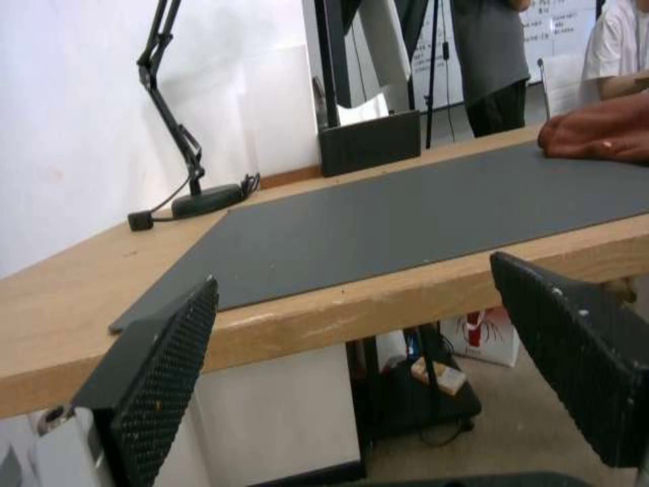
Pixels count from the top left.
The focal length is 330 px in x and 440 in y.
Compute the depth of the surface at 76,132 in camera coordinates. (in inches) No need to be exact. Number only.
33
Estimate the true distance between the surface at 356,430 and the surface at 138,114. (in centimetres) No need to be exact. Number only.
93
